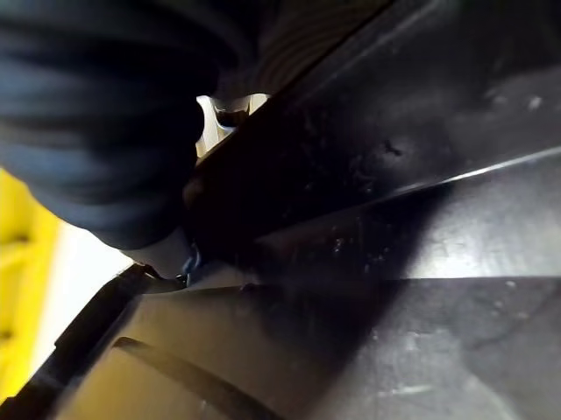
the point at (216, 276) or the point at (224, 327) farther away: the point at (216, 276)
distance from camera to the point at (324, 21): 7.9 cm
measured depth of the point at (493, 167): 6.4 cm
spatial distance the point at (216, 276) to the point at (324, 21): 9.2 cm
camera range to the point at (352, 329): 6.4 cm
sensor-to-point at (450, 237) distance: 6.2 cm
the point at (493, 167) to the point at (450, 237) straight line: 2.0 cm
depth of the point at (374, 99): 6.9 cm
